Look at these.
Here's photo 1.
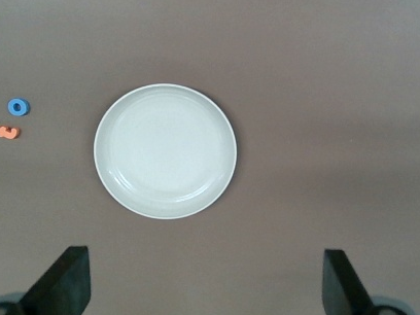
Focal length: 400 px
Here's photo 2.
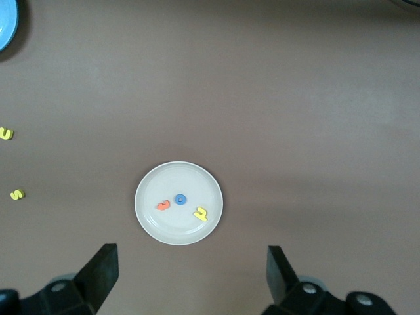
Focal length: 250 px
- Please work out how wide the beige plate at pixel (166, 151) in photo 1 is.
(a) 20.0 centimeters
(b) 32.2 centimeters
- a
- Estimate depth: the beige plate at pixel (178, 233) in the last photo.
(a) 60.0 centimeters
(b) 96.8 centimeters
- a
